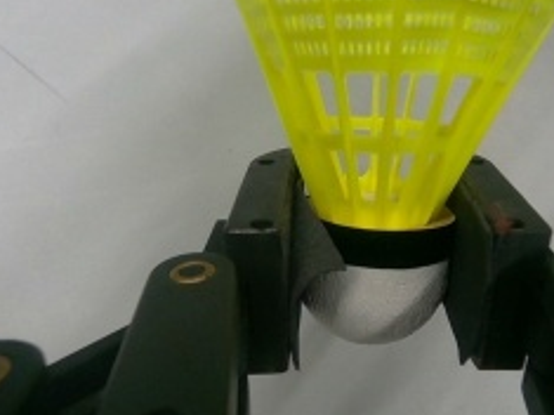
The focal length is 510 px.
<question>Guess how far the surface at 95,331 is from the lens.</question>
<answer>128 millimetres</answer>
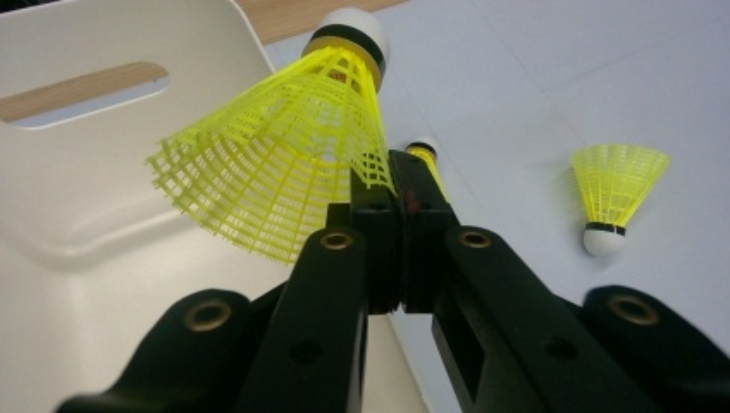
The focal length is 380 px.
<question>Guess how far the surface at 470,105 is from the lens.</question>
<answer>341 millimetres</answer>
